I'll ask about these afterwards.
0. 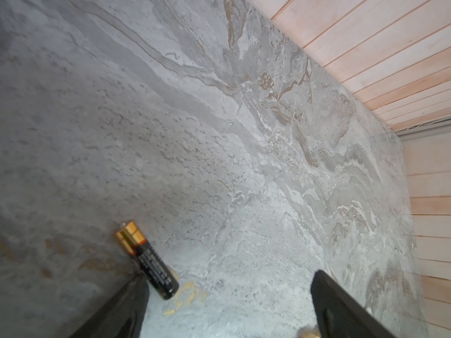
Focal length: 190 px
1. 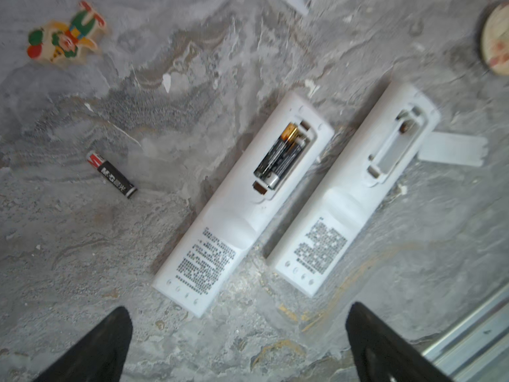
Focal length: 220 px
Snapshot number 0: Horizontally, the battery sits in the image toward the left.
